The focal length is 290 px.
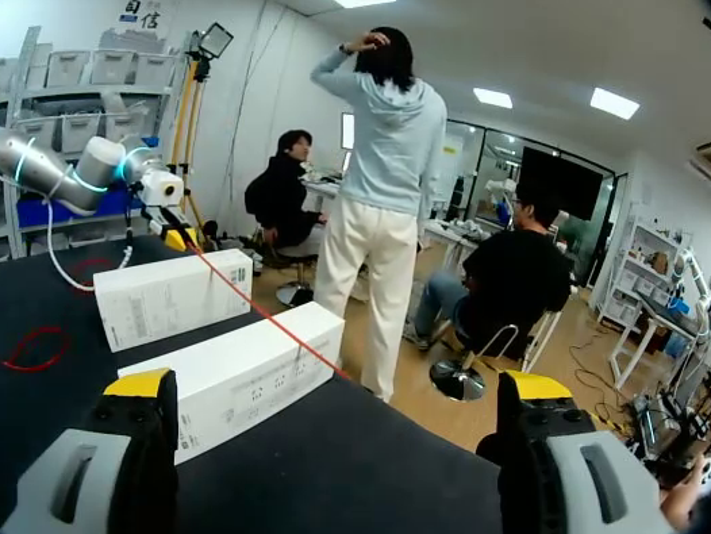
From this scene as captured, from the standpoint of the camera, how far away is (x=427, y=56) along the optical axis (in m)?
2.903

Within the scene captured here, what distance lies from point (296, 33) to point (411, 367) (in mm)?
3326

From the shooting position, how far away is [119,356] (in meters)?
0.305

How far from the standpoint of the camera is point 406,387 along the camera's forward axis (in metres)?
1.476

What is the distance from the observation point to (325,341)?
347 mm

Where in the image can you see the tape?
(265, 312)

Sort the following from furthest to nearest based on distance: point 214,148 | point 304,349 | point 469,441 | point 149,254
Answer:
1. point 214,148
2. point 469,441
3. point 149,254
4. point 304,349

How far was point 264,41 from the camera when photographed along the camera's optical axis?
2.044 meters

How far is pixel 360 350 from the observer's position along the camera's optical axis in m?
1.731

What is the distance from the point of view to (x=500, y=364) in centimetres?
177.9

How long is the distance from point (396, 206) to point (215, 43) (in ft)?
5.268

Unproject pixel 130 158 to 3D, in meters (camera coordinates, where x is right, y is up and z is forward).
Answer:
(-0.492, 0.232, 0.446)

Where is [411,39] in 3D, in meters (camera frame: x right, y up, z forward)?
(0.717, 2.667, 2.539)

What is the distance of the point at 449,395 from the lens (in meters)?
1.432

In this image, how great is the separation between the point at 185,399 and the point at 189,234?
15.40 inches

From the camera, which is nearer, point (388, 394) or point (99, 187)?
point (99, 187)

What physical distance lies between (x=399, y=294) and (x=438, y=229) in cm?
82.1

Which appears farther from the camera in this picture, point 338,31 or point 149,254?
point 338,31
